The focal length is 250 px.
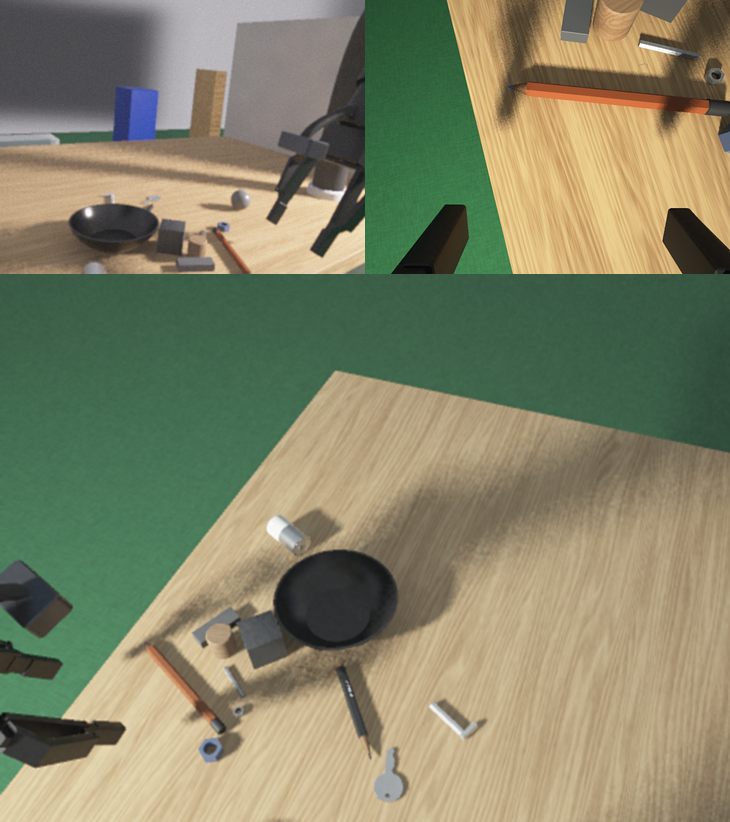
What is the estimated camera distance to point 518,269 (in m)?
0.151

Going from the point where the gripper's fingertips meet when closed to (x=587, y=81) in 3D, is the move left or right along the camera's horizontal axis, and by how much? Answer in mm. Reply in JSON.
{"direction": "right", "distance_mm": 18}

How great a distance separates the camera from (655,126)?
166 millimetres

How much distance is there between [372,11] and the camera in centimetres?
107.6

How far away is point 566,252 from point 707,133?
118 mm

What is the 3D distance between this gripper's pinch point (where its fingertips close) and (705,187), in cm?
9.9

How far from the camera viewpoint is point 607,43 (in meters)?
0.178

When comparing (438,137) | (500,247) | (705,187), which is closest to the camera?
(705,187)

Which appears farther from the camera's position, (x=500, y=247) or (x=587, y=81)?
(x=500, y=247)

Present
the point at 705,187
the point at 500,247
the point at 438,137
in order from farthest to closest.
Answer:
the point at 438,137 → the point at 500,247 → the point at 705,187

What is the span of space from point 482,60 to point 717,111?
158 millimetres

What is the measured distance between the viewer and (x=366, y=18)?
1070 millimetres

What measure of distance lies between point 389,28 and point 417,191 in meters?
0.697

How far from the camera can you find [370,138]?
96.8 cm

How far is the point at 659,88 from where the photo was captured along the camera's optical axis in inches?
6.75

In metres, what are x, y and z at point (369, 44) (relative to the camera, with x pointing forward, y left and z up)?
(1.045, 0.737, 0.382)

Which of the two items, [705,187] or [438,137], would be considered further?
[438,137]

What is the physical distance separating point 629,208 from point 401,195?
0.981 metres

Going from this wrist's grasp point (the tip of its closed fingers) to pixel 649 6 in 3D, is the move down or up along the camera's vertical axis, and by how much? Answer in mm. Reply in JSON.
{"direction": "up", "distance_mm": 132}

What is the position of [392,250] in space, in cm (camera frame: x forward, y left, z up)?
(88.8, 54.7, -40.1)

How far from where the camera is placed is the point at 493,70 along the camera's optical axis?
0.176m

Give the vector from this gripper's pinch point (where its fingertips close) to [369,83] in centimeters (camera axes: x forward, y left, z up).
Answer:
(89.5, 72.7, 25.7)

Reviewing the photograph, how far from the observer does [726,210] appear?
15.5cm

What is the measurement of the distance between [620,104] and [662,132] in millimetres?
34

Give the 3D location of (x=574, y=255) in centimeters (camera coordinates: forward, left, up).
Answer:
(15.2, -1.6, -7.1)

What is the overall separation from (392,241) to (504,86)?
3.203 feet
